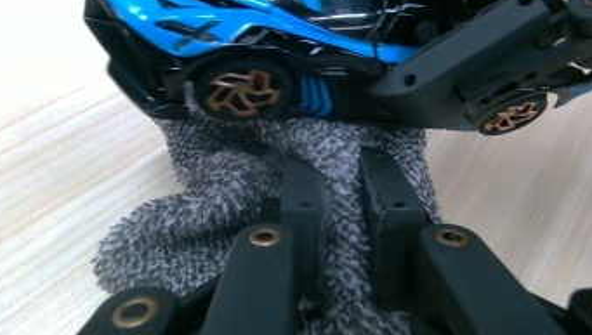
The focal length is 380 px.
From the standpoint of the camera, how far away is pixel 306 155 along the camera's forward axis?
9.1cm

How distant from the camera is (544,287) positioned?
184mm

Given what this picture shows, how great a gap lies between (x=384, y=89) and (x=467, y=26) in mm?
22

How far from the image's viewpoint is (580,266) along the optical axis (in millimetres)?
193

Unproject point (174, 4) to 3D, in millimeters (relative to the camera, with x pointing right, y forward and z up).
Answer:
(-26, 79, 35)

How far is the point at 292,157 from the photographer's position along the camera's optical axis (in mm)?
93

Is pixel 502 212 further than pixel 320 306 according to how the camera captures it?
Yes

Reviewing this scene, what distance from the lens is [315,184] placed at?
3.18 inches

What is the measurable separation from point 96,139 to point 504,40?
0.17 meters

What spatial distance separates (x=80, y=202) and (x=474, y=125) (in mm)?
158

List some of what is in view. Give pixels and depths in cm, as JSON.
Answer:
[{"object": "cloth", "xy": [202, 207], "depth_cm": 8.6}]

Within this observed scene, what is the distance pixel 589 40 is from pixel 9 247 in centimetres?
19.7

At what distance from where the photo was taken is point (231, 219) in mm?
86

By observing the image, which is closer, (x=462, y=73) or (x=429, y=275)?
(x=429, y=275)

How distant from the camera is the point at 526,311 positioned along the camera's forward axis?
48 mm

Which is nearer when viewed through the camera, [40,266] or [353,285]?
[353,285]

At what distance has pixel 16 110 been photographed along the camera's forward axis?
18.1cm

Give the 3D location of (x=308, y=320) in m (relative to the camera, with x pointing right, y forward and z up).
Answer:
(0.002, 0.075, -0.030)
